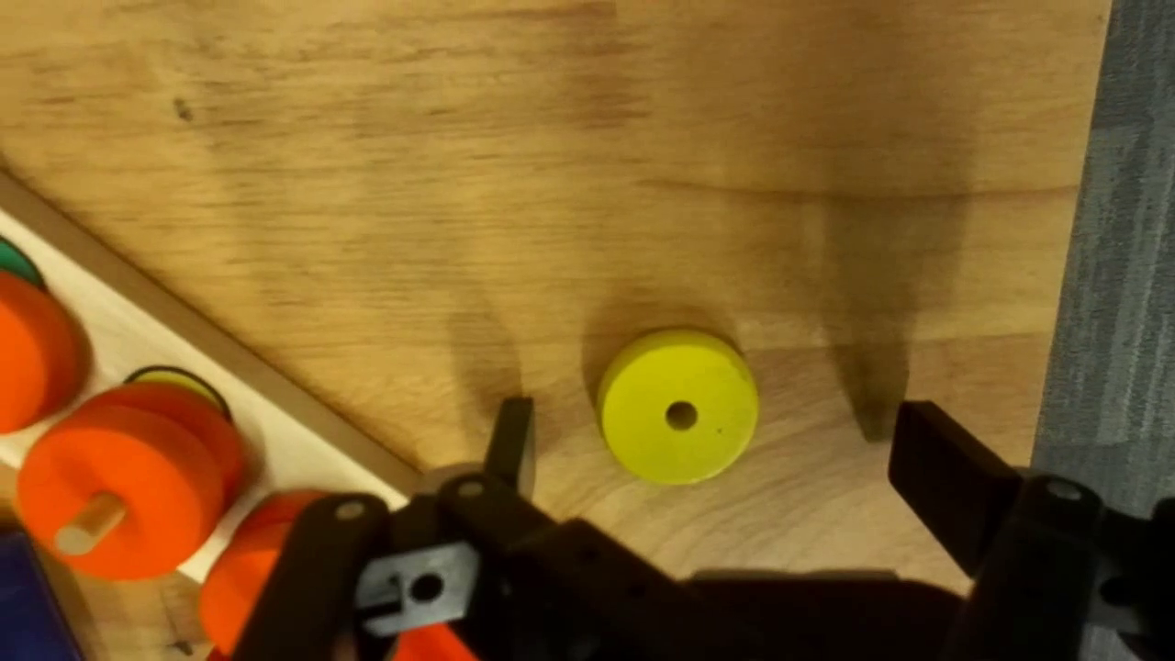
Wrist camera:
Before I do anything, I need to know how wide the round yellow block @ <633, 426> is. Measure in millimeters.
36 millimeters
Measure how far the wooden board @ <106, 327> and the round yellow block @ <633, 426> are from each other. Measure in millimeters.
116 millimeters
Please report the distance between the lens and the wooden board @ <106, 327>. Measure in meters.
0.144 meters
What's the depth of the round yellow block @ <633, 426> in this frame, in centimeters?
15.3 centimeters
